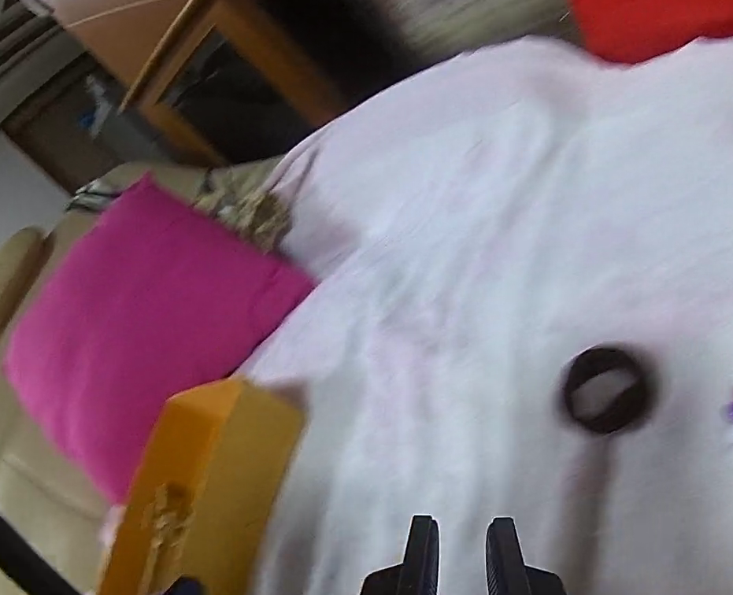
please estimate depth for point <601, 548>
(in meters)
0.154 m
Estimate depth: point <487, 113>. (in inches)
18.2 in
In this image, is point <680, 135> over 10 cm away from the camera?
Yep
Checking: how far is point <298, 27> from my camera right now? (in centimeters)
83.7 cm
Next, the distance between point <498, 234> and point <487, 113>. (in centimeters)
18.0 cm
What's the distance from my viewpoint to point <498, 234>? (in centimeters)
35.7 cm
